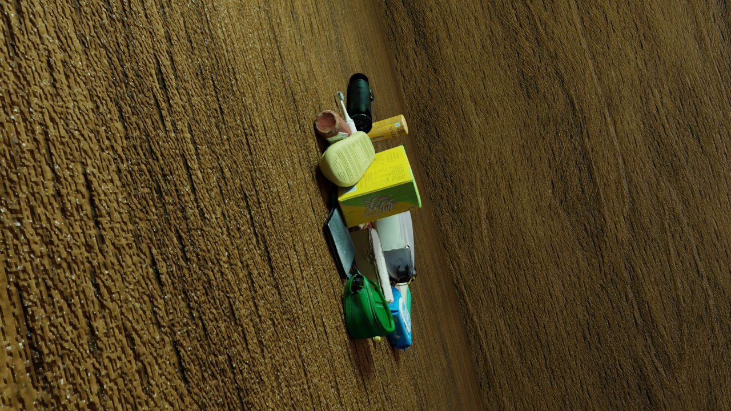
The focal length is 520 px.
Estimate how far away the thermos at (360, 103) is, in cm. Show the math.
Edge pixels: (361, 73), (358, 130)
Physical span parallel to the image plane ≈ 16.4 cm
Span in the image = √((361 - 358)² + (130 - 73)²) = 57 px
Distance from the camera = focal length · physical span / span in the image = 520 · 16.4 / 57 = 149.6 cm
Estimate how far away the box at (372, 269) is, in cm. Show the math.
Edge pixels: (369, 228), (387, 302)
Physical span parallel to the image plane ≈ 16.6 cm
Span in the image = √((387 - 369)² + (302 - 228)²) = 76 px
Distance from the camera = focal length · physical span / span in the image = 520 · 16.6 / 76 = 113.6 cm
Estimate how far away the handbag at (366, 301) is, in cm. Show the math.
Edge pixels: (358, 272), (358, 339)
Physical span parallel to the image plane ≈ 12.9 cm
Span in the image = 339 - 272 = 67 px
Distance from the camera = focal length · physical span / span in the image = 520 · 12.9 / 67 = 100.1 cm
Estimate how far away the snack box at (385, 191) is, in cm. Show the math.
Edge pixels: (337, 199), (413, 176)
Physical span parallel to the image plane ≈ 17.0 cm
Span in the image = √((413 - 337)² + (199 - 176)²) = 79 px
Distance from the camera = focal length · physical span / span in the image = 520 · 17.0 / 79 = 111.9 cm
